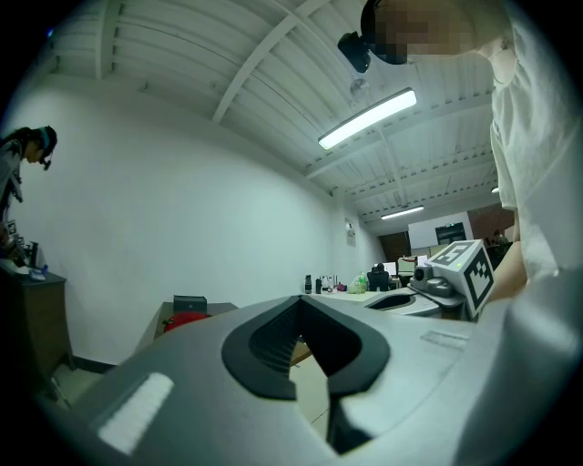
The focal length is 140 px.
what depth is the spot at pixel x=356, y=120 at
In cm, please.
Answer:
109.6
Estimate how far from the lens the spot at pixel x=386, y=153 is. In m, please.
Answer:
1.944
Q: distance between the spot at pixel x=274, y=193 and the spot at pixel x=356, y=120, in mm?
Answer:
1317
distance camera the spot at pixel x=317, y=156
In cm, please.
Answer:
216.1
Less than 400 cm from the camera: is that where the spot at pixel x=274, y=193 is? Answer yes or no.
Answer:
yes
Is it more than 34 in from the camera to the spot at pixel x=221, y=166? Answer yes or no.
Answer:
yes
